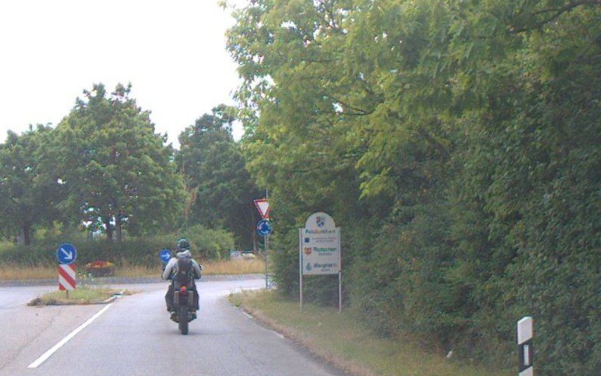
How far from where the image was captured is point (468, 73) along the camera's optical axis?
13032mm

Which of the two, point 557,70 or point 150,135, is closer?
point 557,70

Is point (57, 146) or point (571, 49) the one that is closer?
point (571, 49)

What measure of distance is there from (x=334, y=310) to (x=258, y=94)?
11.3 meters

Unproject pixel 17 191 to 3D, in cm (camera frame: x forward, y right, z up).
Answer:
(6453, -1518, -12)

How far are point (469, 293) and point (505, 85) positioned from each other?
3.84m

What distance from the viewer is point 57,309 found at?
32.2m

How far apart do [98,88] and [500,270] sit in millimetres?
48941

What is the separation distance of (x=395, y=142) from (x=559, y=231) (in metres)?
9.98

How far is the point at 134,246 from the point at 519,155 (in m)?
49.8

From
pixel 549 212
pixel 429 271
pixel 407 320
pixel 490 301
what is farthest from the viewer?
pixel 407 320

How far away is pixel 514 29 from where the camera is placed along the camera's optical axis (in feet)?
41.6

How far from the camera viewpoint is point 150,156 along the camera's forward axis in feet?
205

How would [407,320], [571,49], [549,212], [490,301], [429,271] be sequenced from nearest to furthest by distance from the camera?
1. [571,49]
2. [549,212]
3. [490,301]
4. [429,271]
5. [407,320]

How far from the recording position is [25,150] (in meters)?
68.5

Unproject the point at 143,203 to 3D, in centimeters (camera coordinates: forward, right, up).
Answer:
(6065, -786, -73)

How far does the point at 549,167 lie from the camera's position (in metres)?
13.8

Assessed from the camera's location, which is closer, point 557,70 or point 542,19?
point 557,70

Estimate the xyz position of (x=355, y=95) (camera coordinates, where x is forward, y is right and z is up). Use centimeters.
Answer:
(2290, 101, 162)

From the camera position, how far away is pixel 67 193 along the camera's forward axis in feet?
223

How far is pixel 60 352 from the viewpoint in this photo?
18.5 metres

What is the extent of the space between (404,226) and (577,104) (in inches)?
349

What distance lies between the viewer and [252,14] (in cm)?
2161
